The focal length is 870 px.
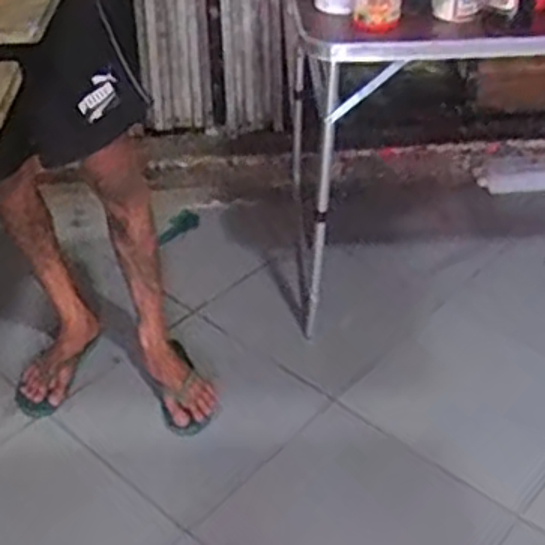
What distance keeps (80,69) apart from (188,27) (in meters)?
0.95

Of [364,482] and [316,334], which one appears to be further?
[316,334]

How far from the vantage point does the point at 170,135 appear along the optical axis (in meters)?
2.32

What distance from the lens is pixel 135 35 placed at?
2.28 m

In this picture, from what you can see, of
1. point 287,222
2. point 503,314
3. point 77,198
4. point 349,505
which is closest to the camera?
point 349,505

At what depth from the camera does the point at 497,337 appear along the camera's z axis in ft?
6.03

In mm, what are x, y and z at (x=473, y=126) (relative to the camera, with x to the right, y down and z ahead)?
(548, -397, 2359)

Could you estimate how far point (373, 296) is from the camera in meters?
1.89

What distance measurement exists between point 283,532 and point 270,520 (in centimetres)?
2.8

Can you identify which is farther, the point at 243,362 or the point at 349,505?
the point at 243,362

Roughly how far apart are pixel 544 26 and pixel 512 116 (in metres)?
0.78

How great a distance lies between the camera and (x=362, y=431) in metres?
1.60

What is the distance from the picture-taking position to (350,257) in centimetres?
187.0

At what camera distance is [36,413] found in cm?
169.9

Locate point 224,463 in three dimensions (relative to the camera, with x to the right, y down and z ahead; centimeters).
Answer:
(-8.7, 34.0, 161.0)

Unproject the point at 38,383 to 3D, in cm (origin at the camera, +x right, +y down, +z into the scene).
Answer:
(-47.6, 22.4, 179.7)

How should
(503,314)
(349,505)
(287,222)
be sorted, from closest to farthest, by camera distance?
(349,505) < (503,314) < (287,222)

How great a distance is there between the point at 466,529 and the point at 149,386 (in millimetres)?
641

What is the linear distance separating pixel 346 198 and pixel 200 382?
854 mm

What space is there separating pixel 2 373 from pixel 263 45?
1.04 m

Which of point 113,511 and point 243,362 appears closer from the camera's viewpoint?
point 113,511

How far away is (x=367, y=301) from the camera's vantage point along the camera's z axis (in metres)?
1.90

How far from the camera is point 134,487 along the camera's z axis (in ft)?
5.24
